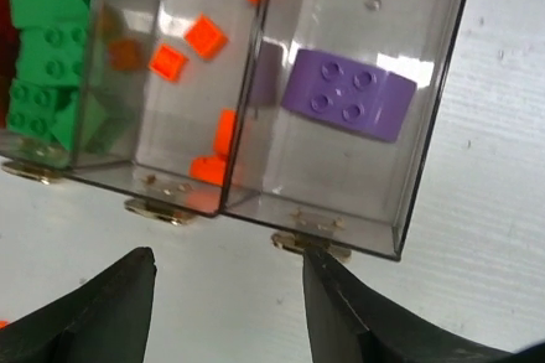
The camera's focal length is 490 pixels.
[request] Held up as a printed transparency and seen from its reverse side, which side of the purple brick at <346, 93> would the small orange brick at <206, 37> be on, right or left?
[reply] right
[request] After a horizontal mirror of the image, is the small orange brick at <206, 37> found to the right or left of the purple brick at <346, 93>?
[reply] right
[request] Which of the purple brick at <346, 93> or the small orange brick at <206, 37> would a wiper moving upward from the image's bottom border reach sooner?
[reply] the purple brick
